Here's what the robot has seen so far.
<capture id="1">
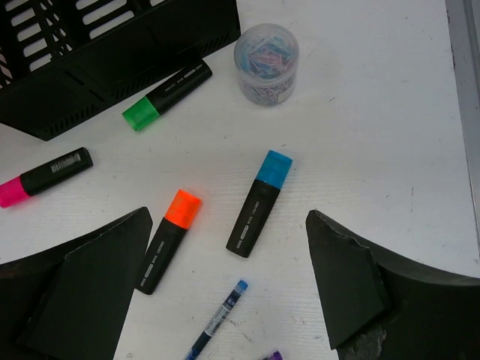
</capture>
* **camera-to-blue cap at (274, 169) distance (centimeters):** 28.3
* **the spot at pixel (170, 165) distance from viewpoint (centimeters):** 31.0
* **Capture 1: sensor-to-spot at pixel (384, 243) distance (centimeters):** 27.6
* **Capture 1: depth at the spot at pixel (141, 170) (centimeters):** 31.3
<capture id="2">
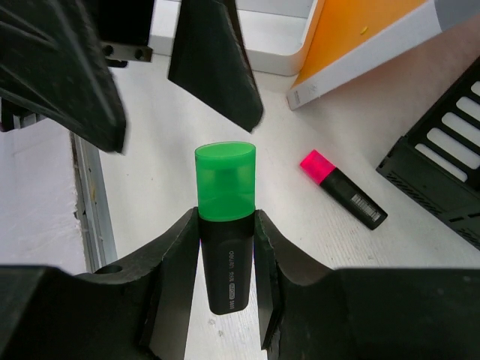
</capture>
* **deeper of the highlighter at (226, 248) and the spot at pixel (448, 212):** spot at pixel (448, 212)
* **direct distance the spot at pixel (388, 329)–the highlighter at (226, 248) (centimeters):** 10.7
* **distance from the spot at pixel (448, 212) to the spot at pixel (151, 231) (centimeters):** 32.1
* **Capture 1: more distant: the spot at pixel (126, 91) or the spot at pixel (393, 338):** spot at pixel (126, 91)
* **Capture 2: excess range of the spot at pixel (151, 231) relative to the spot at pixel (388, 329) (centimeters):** 33.5
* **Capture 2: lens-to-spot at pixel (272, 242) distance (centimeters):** 10.0
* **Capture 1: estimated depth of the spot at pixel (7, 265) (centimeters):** 7.8
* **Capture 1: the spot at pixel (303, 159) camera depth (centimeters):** 29.7
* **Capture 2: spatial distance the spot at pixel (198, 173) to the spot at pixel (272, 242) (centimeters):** 4.4
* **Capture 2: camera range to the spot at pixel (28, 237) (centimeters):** 40.2
